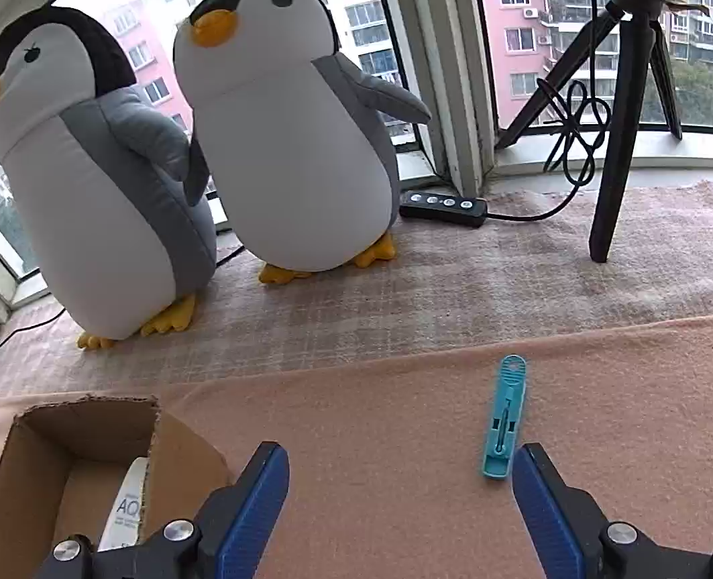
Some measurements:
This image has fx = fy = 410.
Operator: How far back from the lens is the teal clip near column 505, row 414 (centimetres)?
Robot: 17.0 cm
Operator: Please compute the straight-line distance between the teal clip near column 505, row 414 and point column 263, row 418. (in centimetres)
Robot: 13.6 cm
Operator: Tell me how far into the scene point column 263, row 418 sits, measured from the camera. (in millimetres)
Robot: 229 mm
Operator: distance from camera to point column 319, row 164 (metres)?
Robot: 0.243 m
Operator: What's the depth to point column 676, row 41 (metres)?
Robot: 0.245 m
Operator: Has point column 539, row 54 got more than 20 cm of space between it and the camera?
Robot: yes
